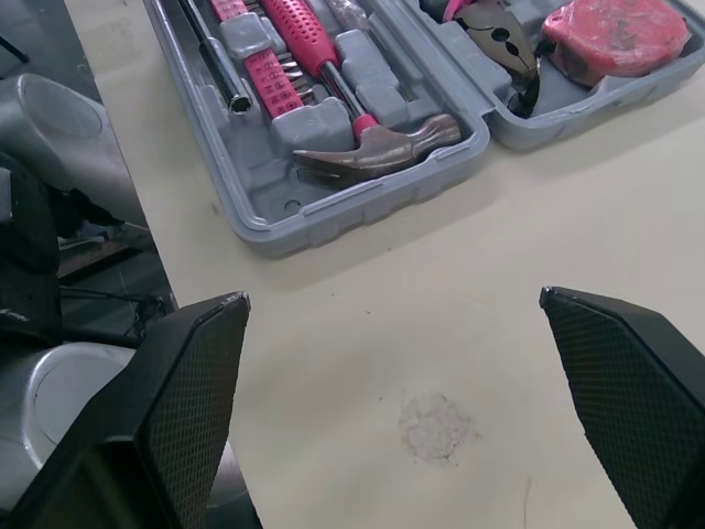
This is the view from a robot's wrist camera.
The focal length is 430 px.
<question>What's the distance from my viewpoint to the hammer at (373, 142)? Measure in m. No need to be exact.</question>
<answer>Estimated at 0.19 metres.</answer>
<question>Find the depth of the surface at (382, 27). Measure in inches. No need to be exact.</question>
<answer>Its depth is about 9 inches.</answer>
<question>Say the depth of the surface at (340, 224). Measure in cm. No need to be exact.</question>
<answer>I'd estimate 18 centimetres.</answer>
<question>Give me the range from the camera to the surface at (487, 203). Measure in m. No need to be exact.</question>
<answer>Close to 0.20 metres.</answer>
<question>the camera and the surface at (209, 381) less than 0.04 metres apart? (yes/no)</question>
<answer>no</answer>
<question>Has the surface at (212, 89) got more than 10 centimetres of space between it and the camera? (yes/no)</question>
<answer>yes</answer>
